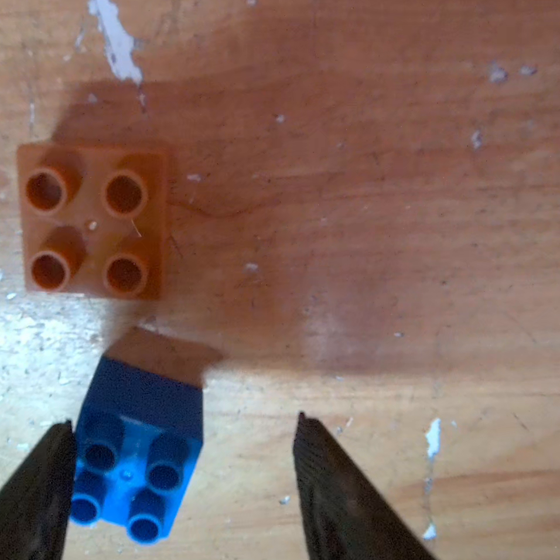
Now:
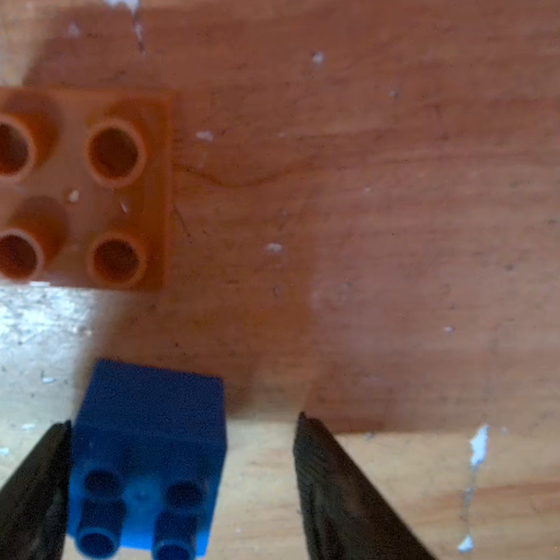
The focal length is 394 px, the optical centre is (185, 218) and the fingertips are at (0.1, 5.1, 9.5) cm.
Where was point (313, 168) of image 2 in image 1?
[280, 202]
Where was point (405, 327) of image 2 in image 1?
[362, 334]
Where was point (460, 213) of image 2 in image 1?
[400, 238]
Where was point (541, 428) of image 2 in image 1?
[484, 422]
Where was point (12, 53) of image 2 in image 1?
[43, 115]
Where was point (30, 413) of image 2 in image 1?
[48, 411]
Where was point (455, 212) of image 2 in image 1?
[396, 237]
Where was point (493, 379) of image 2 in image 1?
[439, 379]
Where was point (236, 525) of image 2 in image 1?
[227, 515]
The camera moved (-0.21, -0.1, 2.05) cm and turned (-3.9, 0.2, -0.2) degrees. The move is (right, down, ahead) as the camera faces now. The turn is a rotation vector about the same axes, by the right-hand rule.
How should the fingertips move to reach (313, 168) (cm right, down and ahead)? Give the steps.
Same point in image 1: (280, 202)
Lens distortion: small
With the camera's turn undone = (280, 202) rotated by (3.9, -0.2, 0.2) degrees = (279, 175)
Disparity in x = 279 - 313 = -34 px
Pixels from centre = 279 - 185 = 94 px
Depth = (focal length * move right - pixels from centre * move ahead) / disparity = (394 * (-0.21) - 94 * 2.05) / (-34) = (-82.74 - 192.7) / (-34) = -275.44 / (-34) = 8.1 cm
Right of the camera = (x - centre x) * depth / focal length = (313 - 185) * 8.1 / 394 = 2.6 cm
Down from the camera = (y - centre y) * depth / focal length = (168 - 218) * 8.1 / 394 = -1.0 cm
From the fingertips = (right, down, depth) - fingertips = (2.6, -1.0, 8.1) - (0.1, 5.1, 9.5) = (2.5, -6.1, -1.4) cm
Between the fingers? no
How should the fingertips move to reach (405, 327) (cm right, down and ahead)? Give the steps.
Same point in image 1: (362, 334)
Lens distortion: small
With the camera's turn undone = (362, 334) rotated by (3.9, -0.2, 0.2) degrees = (357, 306)
Disparity in x = 357 - 405 = -48 px
Pixels from centre = 357 - 185 = 172 px
Depth = (focal length * move right - pixels from centre * move ahead) / disparity = (394 * (-0.21) - 172 * 2.05) / (-48) = (-82.74 - 352.6) / (-48) = -435.34 / (-48) = 9.1 cm
Right of the camera = (x - centre x) * depth / focal length = (405 - 185) * 9.1 / 394 = 5.1 cm
Down from the camera = (y - centre y) * depth / focal length = (327 - 218) * 9.1 / 394 = 2.5 cm
From the fingertips = (right, down, depth) - fingertips = (5.1, 2.5, 9.1) - (0.1, 5.1, 9.5) = (5.0, -2.6, -0.4) cm
Between the fingers? no
